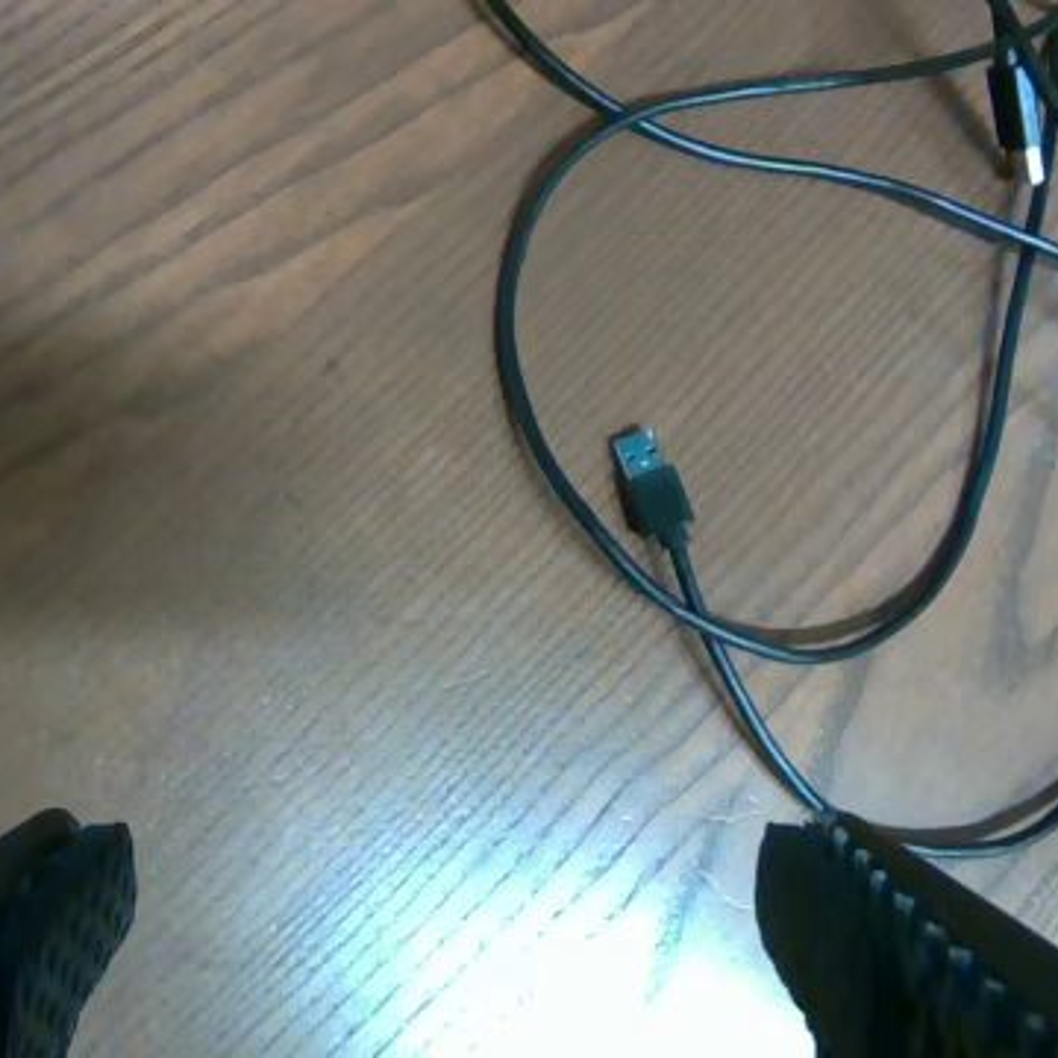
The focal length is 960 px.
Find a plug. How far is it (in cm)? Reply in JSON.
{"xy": [650, 483], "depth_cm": 26.7}
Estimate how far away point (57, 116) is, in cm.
25.5
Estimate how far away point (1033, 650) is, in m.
0.298
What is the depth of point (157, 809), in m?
0.235
